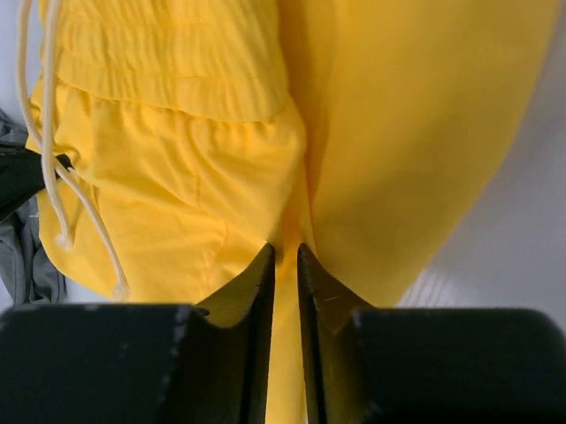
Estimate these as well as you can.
closer to viewer the spot at (x=434, y=352) vs the spot at (x=279, y=74): the spot at (x=434, y=352)
the spot at (x=263, y=160) distance from the spot at (x=540, y=151): 107 millimetres
the spot at (x=434, y=352) ↔ the spot at (x=208, y=147) distance: 144 millimetres
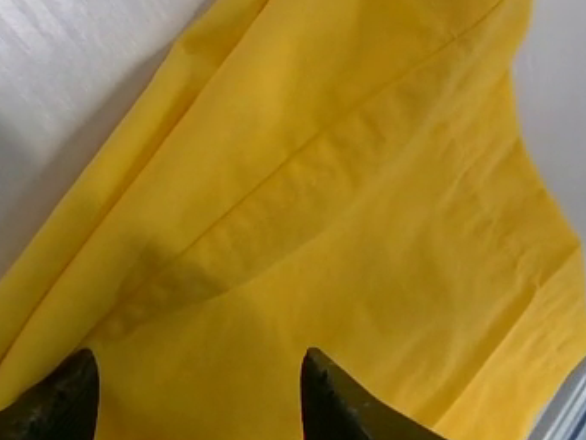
closer to viewer the spot at (x=79, y=127) vs the spot at (x=508, y=65): the spot at (x=79, y=127)
the spot at (x=47, y=57) distance from the spot at (x=165, y=218): 42 millimetres
the spot at (x=64, y=88) ↔ the spot at (x=508, y=65) distance: 166 millimetres
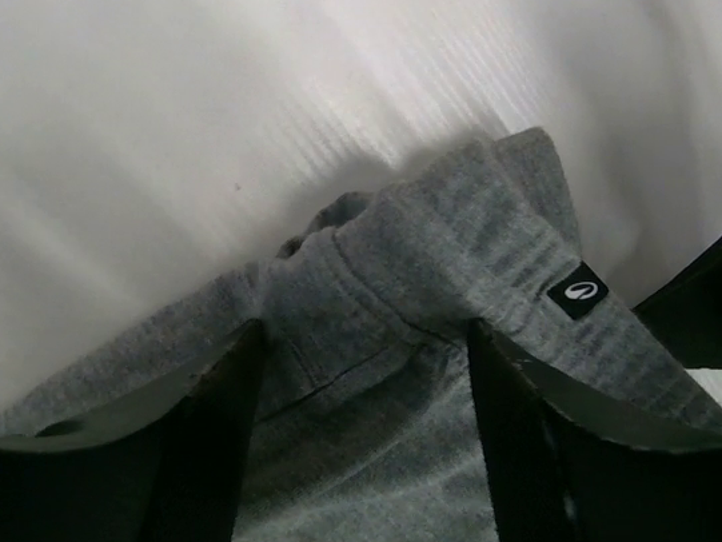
closer to viewer the spot at (x=515, y=374) vs the spot at (x=24, y=151): the spot at (x=515, y=374)
the spot at (x=208, y=108) distance from the spot at (x=429, y=273): 81 millimetres
the spot at (x=24, y=151) ↔ the spot at (x=74, y=331) distance: 51 millimetres
